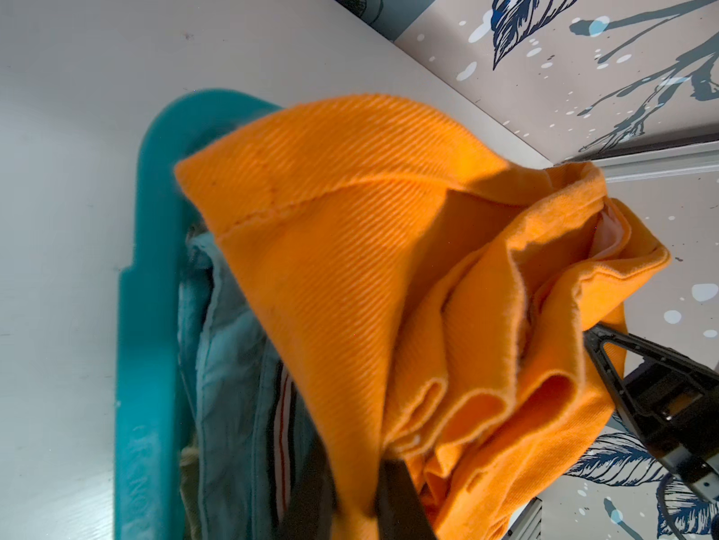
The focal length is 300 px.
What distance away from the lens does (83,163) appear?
0.161 m

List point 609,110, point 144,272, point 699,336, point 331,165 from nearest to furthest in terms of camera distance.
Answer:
point 331,165 → point 144,272 → point 609,110 → point 699,336

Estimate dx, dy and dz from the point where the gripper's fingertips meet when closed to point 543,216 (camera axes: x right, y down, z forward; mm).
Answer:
(70, -67, 18)

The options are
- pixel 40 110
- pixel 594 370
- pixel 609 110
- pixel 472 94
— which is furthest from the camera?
pixel 609 110

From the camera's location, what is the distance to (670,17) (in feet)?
1.032

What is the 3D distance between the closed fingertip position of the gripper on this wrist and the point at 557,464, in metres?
0.155

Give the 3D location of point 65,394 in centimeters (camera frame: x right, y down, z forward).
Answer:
(-16.0, 6.3, 16.3)

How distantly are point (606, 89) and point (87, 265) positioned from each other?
2.057ft

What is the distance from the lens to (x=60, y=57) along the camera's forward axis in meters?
0.153

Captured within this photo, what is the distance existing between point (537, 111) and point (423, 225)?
0.533m

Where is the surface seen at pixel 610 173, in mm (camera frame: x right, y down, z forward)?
(534, -192, 646)

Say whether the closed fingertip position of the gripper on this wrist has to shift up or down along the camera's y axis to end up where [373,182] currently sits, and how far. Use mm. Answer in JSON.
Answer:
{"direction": "up", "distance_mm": 69}

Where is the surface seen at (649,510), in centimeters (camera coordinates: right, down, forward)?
(57.5, 44.6, 61.4)

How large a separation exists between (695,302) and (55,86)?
2.928 ft

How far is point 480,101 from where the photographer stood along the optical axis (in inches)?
17.39

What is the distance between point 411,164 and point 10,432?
226mm

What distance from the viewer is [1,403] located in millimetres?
147

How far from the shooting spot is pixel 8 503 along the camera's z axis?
0.152 metres

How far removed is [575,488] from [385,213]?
930 mm

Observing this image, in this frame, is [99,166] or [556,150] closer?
[99,166]

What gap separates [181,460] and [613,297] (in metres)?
0.206

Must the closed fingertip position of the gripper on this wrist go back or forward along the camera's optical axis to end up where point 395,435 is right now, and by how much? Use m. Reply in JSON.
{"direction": "back", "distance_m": 0.019}

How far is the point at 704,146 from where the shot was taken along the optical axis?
53.5 centimetres

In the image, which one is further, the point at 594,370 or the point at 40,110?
the point at 594,370

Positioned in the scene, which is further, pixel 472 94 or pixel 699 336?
pixel 699 336

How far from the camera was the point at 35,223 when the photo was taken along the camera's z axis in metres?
0.151

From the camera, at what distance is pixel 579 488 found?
2.300 ft
